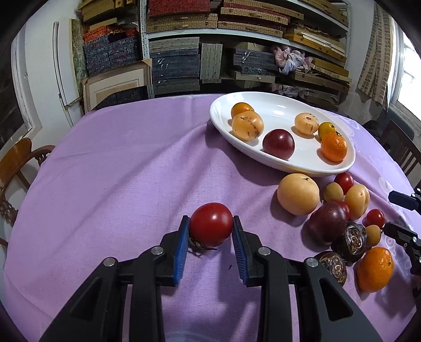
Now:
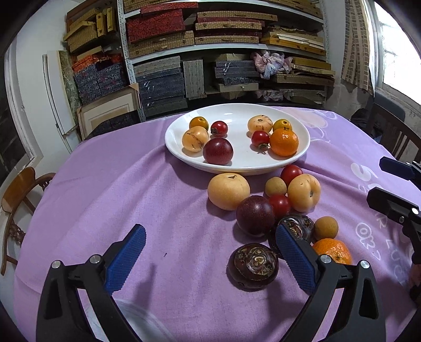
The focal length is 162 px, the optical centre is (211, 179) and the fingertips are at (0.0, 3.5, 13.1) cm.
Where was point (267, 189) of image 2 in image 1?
[328, 193]
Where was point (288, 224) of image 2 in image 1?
[352, 232]
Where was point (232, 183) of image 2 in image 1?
[310, 186]
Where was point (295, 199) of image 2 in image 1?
[354, 208]
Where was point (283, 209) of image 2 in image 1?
[346, 216]
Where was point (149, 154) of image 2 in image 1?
[191, 134]
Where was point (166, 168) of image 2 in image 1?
[216, 154]
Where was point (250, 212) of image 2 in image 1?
[334, 220]
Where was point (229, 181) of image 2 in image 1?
[306, 184]
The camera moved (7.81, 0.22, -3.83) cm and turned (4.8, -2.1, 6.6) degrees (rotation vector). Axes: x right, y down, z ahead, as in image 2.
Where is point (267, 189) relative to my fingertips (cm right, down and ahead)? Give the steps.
Same point in image 1: (328, 193)
Lens distortion: too large to triangulate
Depth: about 18.5 cm
Right of the camera: about 6.7 cm
Down from the camera: about 1.1 cm
From the fingertips = (right, down, depth) - fingertips = (6.7, 1.1, 18.5) - (0.0, 3.5, 13.1) = (6.7, -2.4, 5.4) cm
Between the fingers? no
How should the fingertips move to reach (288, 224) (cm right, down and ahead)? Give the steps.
Same point in image 1: (352, 232)
Lens distortion: too large to triangulate
Depth: about 13.9 cm
Right of the camera: about 7.4 cm
Down from the camera: about 4.3 cm
From the fingertips = (right, down, depth) - fingertips = (7.4, 4.3, 13.9) - (0.0, 3.5, 13.1) = (7.4, 0.8, 0.8) cm
Between the fingers? no
